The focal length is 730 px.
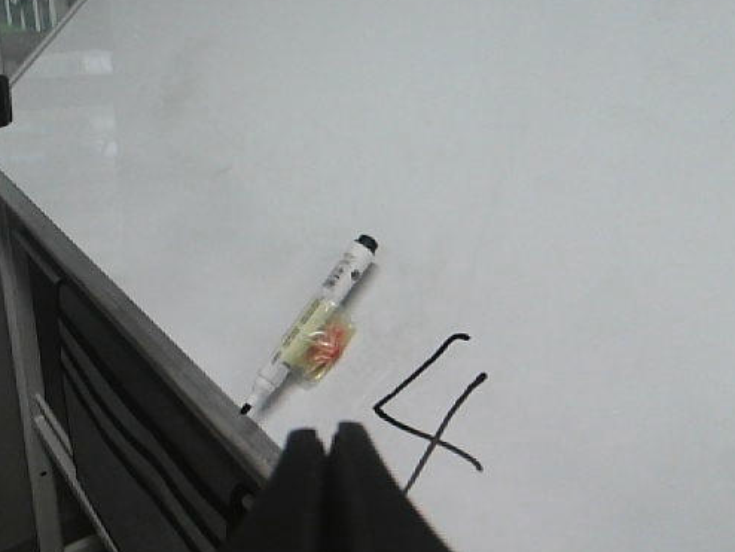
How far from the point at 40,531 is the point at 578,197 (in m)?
1.21

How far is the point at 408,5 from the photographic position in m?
0.56

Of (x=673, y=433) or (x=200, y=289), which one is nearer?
(x=673, y=433)

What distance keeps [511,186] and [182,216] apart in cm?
27.3

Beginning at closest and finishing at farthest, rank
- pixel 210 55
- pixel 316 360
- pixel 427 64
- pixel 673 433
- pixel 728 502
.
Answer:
pixel 728 502, pixel 673 433, pixel 316 360, pixel 427 64, pixel 210 55

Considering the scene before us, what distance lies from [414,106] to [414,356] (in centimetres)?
18.8

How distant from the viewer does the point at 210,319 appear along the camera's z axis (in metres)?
0.50

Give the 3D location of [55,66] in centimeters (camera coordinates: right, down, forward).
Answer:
(-35.5, -23.9, 82.3)

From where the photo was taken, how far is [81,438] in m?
0.89

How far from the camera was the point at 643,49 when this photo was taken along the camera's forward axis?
43.1cm

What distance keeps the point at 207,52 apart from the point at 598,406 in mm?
495

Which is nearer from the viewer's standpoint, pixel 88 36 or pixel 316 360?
pixel 316 360

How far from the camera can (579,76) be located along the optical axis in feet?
1.46

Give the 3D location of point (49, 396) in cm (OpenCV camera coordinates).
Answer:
(-47.8, 18.1, 107.9)

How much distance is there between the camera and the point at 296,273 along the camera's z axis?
483 millimetres

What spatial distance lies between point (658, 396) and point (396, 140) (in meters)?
0.24

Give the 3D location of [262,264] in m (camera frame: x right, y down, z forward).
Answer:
(-0.073, -0.008, 0.503)

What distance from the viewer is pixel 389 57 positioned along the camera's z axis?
0.54m

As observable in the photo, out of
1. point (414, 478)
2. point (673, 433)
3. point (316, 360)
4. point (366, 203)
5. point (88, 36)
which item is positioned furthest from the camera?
point (88, 36)

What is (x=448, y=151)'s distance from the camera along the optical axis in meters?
0.47

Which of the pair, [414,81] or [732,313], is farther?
[414,81]

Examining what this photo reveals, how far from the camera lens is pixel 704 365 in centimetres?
33.2

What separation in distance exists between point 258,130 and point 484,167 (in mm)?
213
